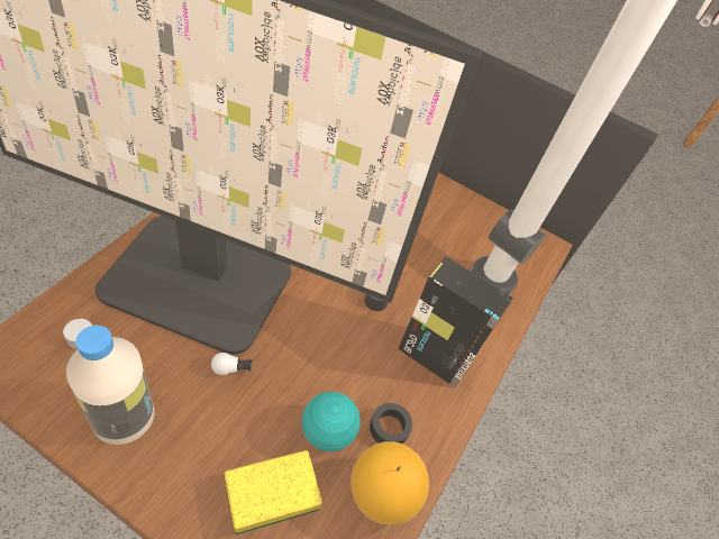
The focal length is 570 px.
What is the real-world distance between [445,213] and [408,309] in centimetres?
21.3

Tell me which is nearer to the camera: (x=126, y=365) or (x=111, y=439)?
(x=126, y=365)

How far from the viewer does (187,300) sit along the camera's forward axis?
0.746 m

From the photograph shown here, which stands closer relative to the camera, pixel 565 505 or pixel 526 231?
pixel 526 231

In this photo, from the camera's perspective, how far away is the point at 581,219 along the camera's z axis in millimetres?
908

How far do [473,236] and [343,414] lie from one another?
16.46 inches

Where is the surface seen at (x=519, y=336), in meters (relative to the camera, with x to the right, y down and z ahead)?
(0.229, 0.096, 0.811)

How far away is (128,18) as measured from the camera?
0.497 metres

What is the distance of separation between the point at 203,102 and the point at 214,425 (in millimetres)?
361

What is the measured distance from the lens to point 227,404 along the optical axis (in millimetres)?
677

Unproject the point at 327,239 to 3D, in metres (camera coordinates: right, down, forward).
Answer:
(-0.035, -0.033, 0.620)

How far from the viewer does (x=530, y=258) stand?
0.910 m

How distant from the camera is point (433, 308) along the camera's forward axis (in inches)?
26.32

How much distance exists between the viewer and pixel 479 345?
66.1cm

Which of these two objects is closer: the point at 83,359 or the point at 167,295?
the point at 83,359

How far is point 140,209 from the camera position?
1.787m

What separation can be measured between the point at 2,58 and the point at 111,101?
0.125 meters
